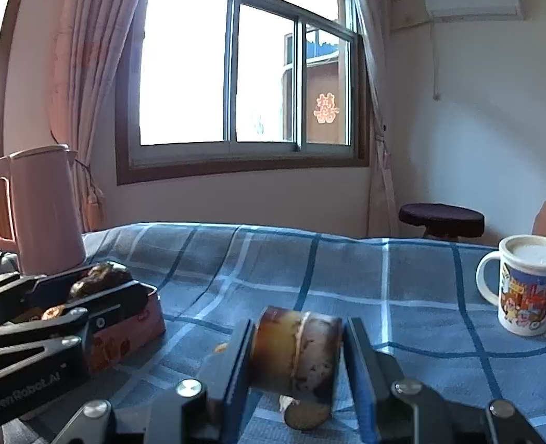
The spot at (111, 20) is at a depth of 92 cm.
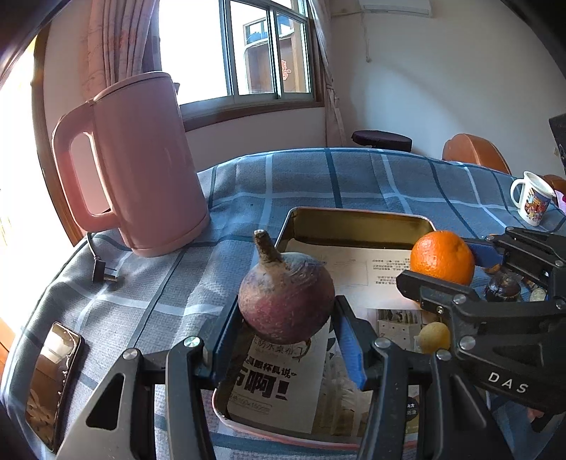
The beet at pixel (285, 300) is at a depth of 9 cm.
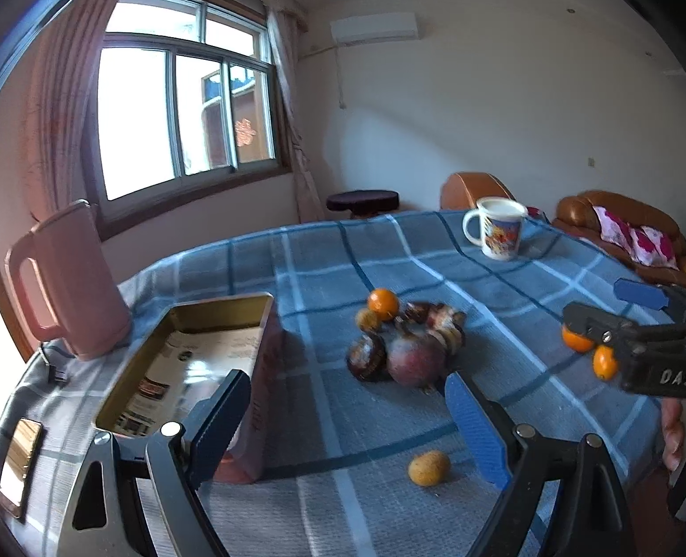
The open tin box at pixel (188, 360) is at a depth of 27 cm.
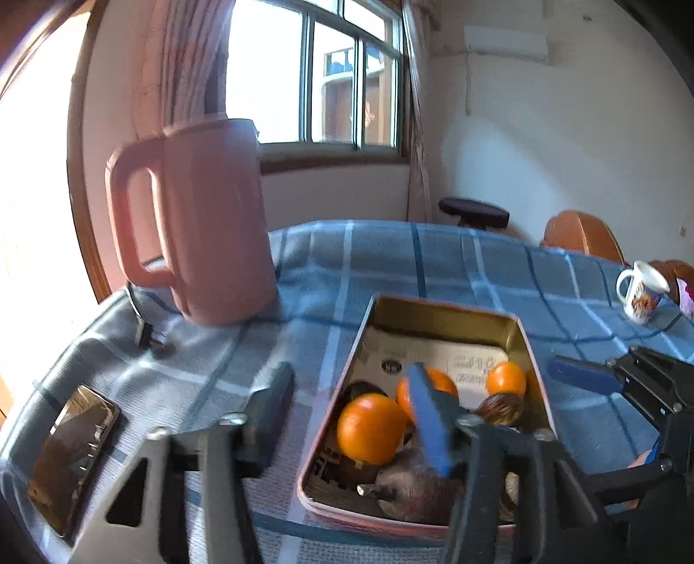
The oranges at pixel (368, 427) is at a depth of 12 cm.
